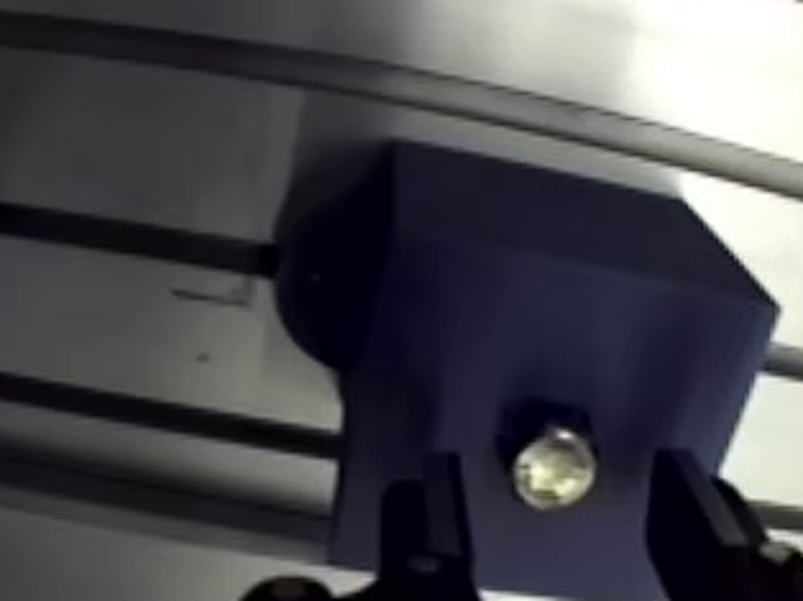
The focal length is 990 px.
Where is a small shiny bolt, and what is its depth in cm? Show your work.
Pixel: (556, 459)
Edges: (524, 501), (586, 440)
Apparent size = sqrt((586 - 524)^2 + (501 - 440)^2) = 87 px
Physical size: about 1.6 cm
Distance from the camera = focal length * physical size / apparent size = 990 * 1.6 / 87 = 18.2 cm
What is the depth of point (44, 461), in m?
0.28
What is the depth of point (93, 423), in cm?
27.0
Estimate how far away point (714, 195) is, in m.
0.23
